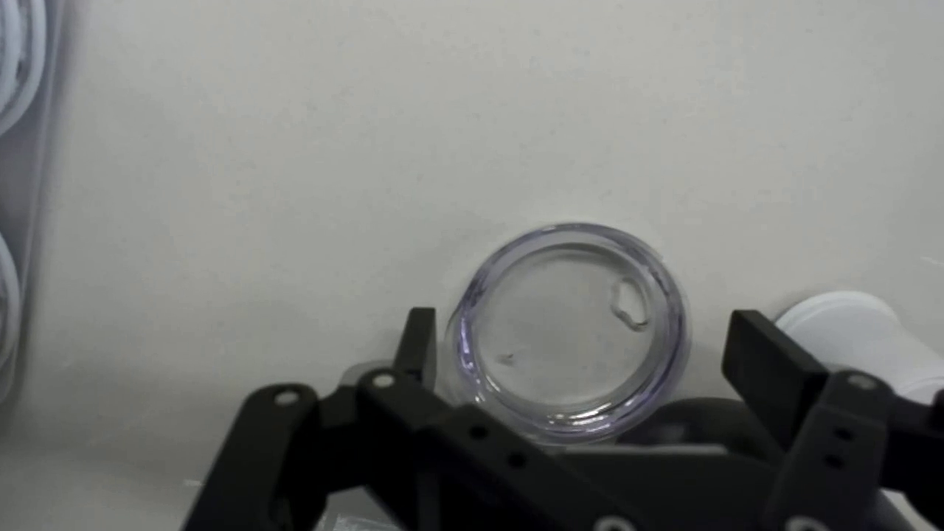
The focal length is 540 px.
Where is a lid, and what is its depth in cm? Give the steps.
Pixel: (568, 330)
Endpoints: (472, 280), (673, 384)
Size in pixels = √((673 - 472)² + (384 - 280)²) = 226 px
Real size ≈ 8.3 cm
Depth = focal length · real size / size in pixels = 540 · 8.3 / 226 = 19.8 cm
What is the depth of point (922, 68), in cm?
16.8
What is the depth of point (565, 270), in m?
0.18
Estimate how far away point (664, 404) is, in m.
0.20
